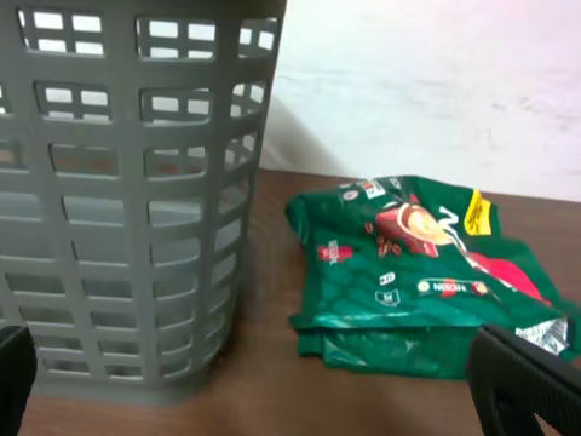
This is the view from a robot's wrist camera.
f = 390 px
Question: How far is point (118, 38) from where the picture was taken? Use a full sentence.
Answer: Point (118, 38) appears at a camera distance of 121 mm.

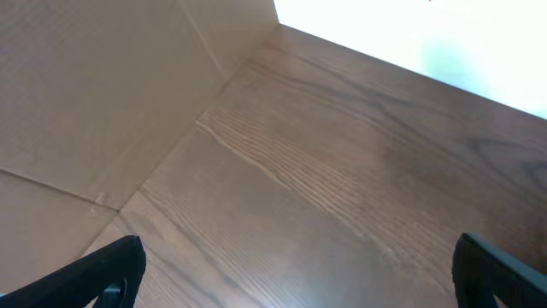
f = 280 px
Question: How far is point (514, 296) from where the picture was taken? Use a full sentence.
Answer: Point (514, 296) appears at a camera distance of 65 mm.

